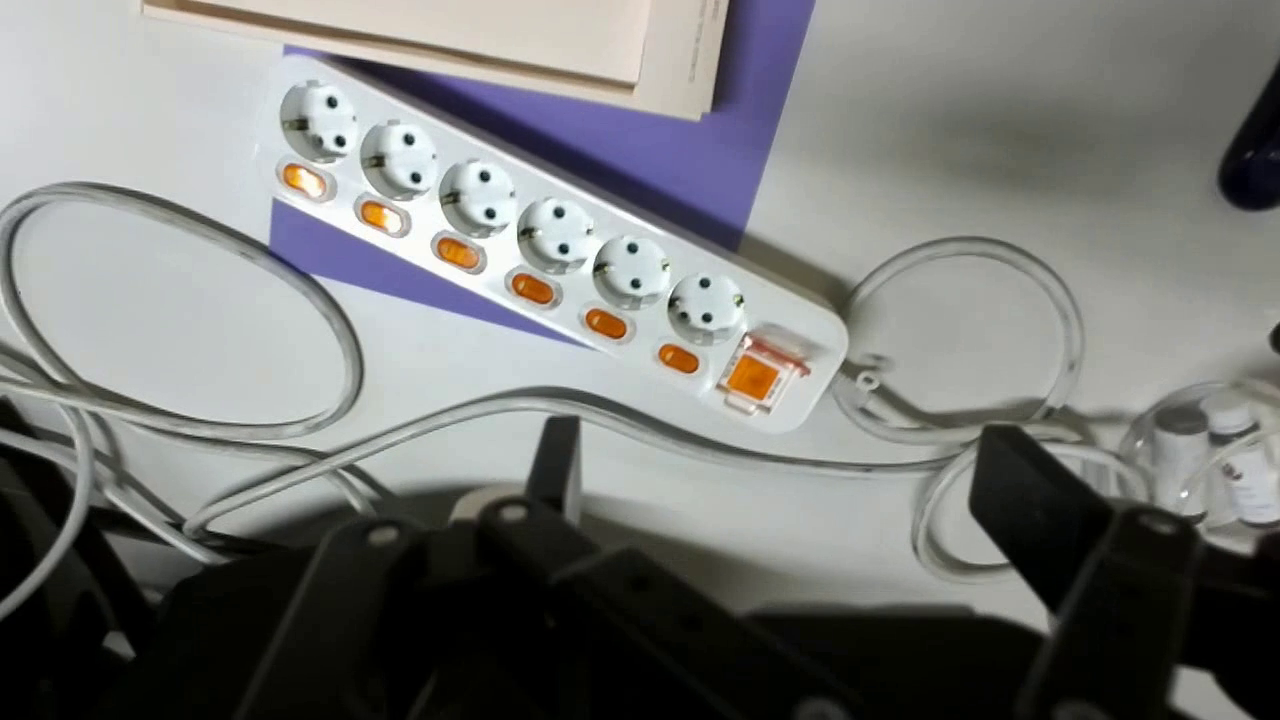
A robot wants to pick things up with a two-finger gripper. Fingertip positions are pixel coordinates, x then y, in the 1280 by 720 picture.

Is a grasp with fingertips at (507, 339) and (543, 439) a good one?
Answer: No

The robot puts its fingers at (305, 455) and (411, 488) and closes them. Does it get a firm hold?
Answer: No

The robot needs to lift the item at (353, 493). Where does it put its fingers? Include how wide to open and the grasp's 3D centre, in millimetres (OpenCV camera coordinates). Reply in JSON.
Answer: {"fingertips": [[346, 428], [383, 511]], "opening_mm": 60, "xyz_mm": [-175, 67, 461]}

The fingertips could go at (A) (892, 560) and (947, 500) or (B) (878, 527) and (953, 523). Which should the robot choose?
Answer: B

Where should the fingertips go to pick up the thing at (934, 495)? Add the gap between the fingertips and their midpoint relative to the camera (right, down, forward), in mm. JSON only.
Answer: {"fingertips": [[892, 514], [942, 512]], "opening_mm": 29, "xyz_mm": [164, 90, 440]}

